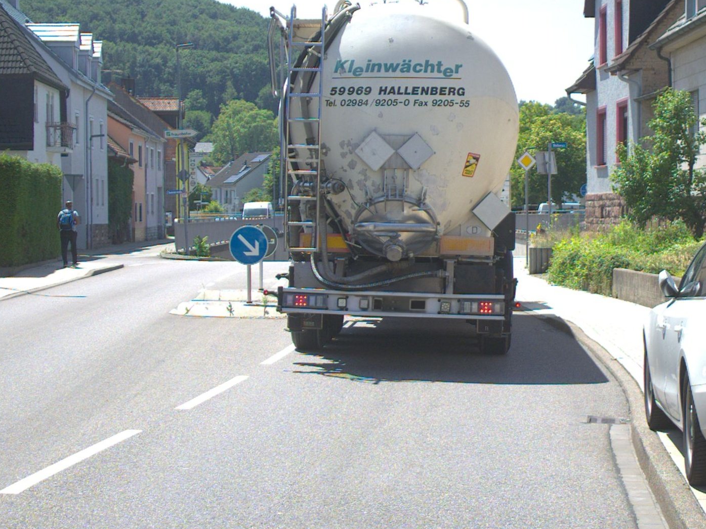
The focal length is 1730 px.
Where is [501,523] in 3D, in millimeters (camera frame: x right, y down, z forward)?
(756, 1307, 8820)

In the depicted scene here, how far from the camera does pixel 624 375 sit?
58.2 ft

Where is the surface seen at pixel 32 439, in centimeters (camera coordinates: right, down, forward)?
(-219, 119, 1188)

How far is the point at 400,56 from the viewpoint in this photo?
17.2 metres

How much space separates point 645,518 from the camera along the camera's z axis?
357 inches

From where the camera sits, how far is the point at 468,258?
698 inches

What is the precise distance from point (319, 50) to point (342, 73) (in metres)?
0.37

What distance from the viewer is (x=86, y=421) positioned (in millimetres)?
12892

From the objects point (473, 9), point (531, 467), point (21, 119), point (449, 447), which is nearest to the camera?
point (531, 467)

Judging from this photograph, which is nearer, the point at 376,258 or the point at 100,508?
the point at 100,508

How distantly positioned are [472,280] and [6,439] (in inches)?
264

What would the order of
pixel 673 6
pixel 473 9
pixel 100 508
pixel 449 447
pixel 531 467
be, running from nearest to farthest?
pixel 100 508 → pixel 531 467 → pixel 449 447 → pixel 473 9 → pixel 673 6

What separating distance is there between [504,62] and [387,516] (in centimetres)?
914

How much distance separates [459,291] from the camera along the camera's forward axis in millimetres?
17327

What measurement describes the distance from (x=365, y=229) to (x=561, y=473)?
705cm

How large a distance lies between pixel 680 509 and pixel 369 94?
8.88m

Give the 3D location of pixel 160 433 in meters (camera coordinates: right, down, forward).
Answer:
(-1.37, 1.19, 12.33)

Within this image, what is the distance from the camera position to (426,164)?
17033 mm

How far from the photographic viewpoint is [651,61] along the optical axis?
4349cm

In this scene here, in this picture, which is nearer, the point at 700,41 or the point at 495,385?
the point at 495,385

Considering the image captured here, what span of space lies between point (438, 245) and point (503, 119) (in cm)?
144

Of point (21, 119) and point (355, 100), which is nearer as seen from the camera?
point (355, 100)

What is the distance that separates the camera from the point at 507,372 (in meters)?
17.8
